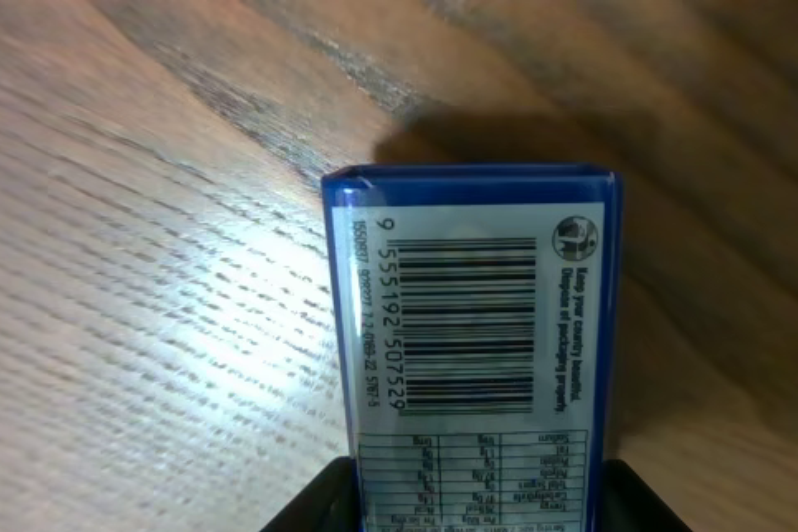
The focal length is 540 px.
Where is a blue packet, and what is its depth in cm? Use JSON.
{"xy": [473, 247], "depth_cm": 6.8}
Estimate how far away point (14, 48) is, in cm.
8.4
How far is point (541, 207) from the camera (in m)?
0.067
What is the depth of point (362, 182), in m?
0.066
